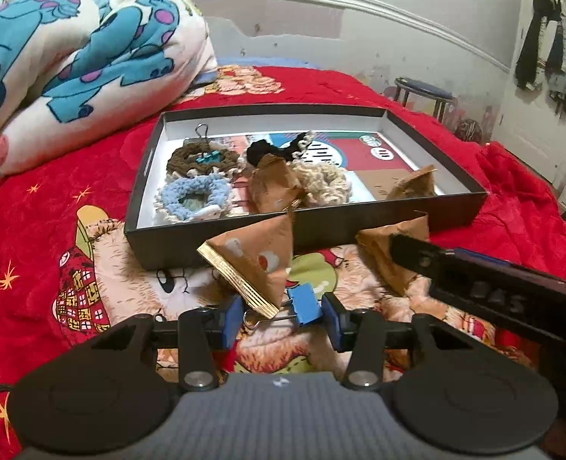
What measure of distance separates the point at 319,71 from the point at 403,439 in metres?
0.853

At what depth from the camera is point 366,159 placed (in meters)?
0.318

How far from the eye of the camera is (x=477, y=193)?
223mm

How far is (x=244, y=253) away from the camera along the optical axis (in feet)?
0.460

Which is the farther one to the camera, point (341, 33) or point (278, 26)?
point (341, 33)

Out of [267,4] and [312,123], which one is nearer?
[312,123]

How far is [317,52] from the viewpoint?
1155 mm

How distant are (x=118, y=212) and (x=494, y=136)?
10.468 feet

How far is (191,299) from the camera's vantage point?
0.177 metres

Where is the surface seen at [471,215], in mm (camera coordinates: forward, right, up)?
(237, 189, 14)

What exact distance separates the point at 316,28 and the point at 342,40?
6.45 inches

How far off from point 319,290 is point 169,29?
16.78 inches

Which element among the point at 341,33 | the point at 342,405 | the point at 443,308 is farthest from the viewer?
the point at 341,33

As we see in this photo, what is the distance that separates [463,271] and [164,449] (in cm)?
12.5

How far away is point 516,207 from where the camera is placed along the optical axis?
0.887 ft

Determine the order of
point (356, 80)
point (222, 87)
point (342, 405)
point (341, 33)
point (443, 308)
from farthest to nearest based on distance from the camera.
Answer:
point (341, 33) → point (356, 80) → point (222, 87) → point (443, 308) → point (342, 405)

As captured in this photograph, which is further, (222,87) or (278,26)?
(278,26)

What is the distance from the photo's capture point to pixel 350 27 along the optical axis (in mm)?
1115

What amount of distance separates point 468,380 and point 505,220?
291 mm

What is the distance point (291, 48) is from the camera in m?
1.105

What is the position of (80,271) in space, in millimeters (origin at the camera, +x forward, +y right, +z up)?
(167, -150, -31)

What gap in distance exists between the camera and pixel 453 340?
74 millimetres

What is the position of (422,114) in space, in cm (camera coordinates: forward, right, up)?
(55.9, 32.7, 27.0)
